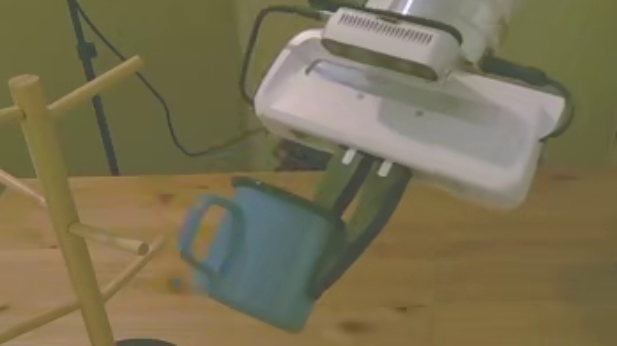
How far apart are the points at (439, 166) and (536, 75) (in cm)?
9.0
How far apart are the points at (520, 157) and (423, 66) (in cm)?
8.9
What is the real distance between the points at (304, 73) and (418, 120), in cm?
9.5
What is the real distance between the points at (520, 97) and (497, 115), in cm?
1.7
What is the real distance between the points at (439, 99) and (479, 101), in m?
0.03
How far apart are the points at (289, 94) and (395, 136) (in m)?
0.09
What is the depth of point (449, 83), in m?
0.46
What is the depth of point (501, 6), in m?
0.47
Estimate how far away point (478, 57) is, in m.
0.46
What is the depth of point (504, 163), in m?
0.43
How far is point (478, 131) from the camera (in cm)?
44.0
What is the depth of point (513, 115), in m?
0.44
